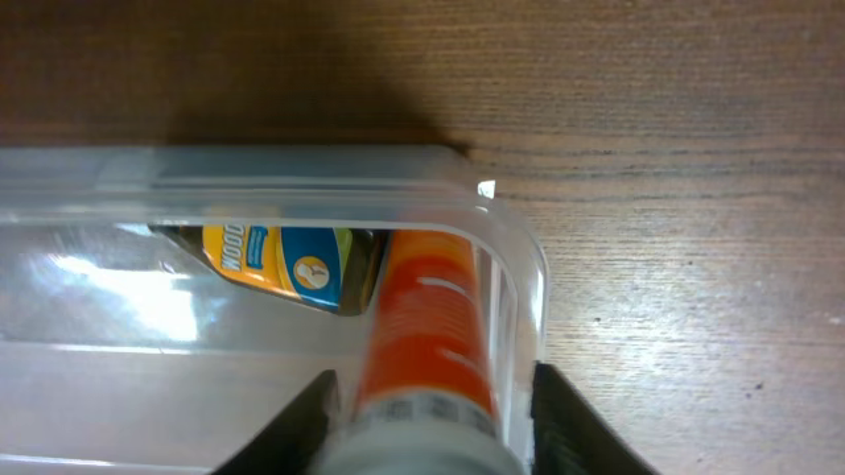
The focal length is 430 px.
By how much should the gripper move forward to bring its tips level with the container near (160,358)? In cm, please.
Roughly 11.7cm
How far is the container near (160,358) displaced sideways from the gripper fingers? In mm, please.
Left: 147mm
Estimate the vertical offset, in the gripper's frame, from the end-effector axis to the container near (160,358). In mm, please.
Down: 92mm
